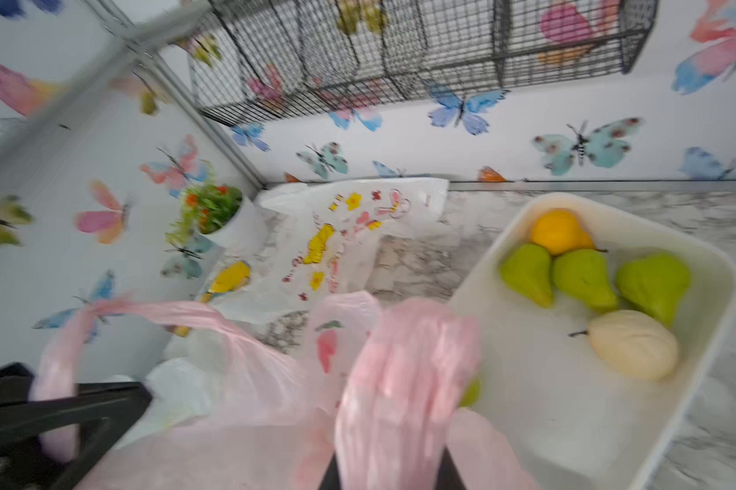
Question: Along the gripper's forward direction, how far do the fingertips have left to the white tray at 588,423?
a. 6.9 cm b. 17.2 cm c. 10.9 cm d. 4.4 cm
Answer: b. 17.2 cm

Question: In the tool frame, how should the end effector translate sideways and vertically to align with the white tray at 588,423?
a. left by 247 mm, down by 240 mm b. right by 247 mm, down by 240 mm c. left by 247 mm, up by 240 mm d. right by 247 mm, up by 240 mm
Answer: b. right by 247 mm, down by 240 mm

